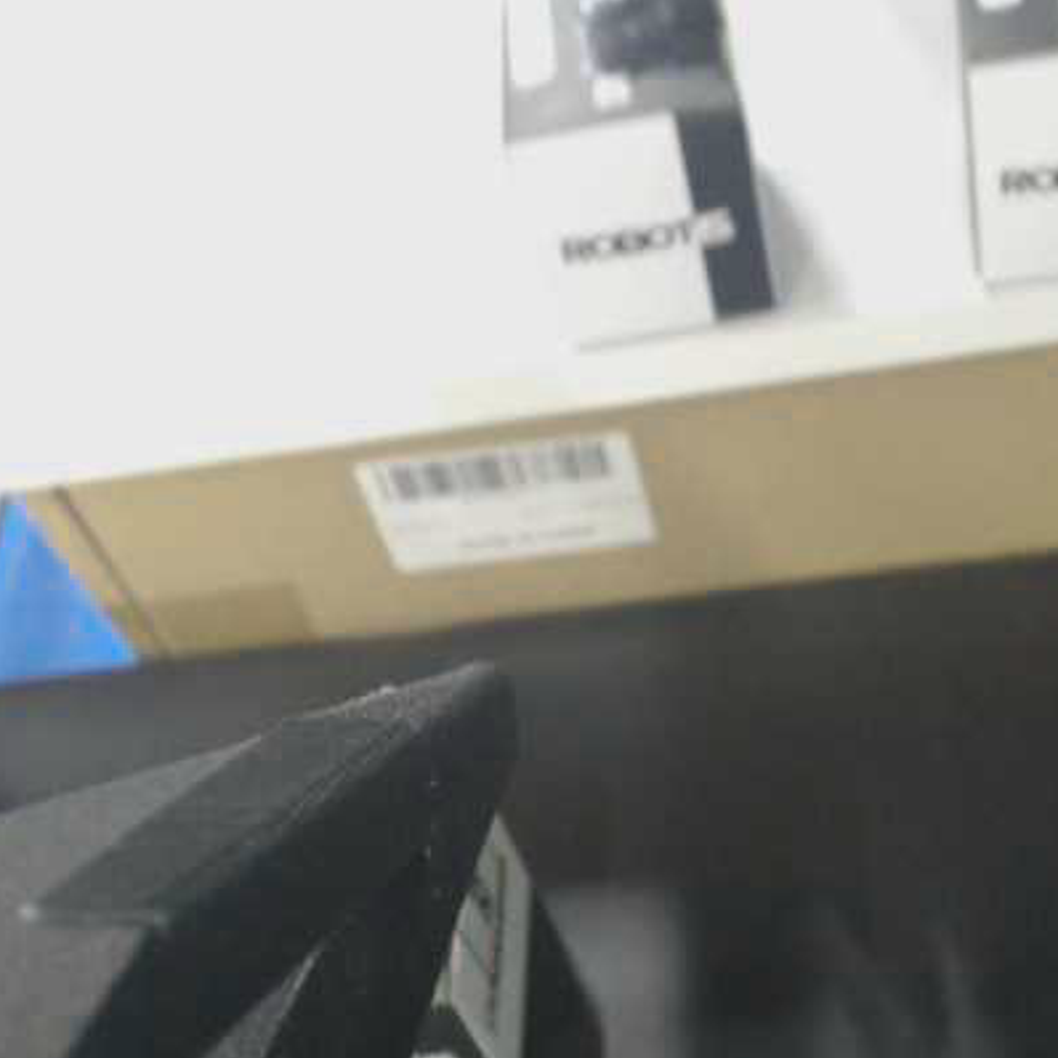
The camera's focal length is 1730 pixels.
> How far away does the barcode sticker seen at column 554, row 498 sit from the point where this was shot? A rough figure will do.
~17 inches
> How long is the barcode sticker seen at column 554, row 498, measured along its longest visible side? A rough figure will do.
~3 inches
